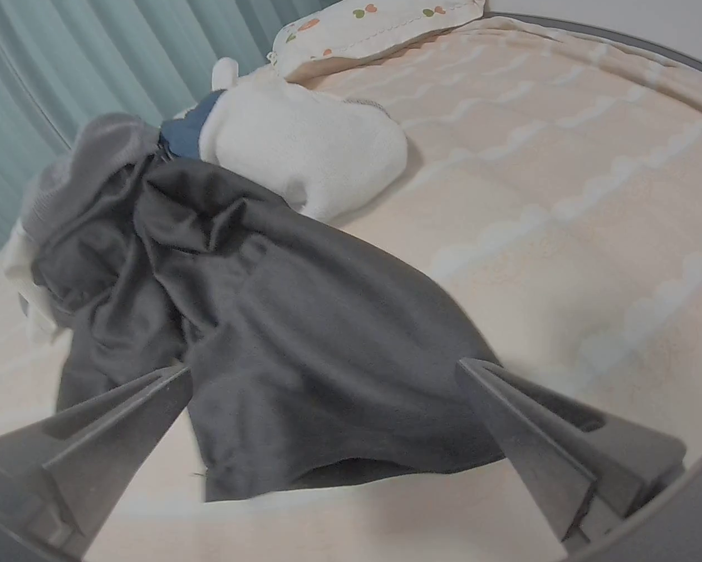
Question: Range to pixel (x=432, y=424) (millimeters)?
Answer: 108 mm

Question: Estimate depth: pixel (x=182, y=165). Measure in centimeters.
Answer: 15.4 cm

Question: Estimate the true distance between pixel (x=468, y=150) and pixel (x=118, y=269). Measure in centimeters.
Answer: 29.9 cm

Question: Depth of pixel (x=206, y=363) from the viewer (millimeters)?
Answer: 143 mm

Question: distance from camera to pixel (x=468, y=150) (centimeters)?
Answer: 20.6 cm

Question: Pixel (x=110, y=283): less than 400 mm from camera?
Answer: yes

